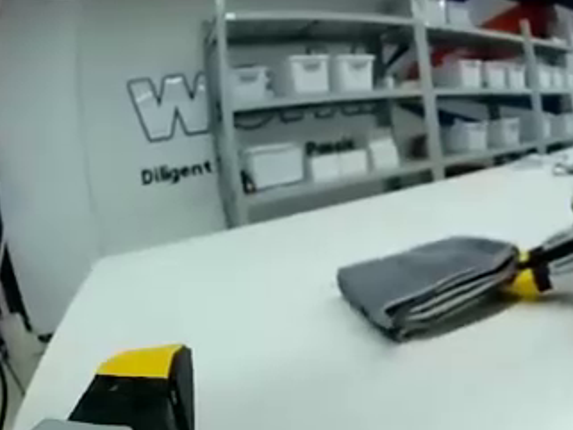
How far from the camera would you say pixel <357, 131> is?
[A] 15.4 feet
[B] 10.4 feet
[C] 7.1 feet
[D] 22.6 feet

B

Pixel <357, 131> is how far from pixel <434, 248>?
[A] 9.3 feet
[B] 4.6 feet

A

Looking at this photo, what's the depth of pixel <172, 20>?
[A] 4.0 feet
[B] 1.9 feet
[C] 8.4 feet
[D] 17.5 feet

C

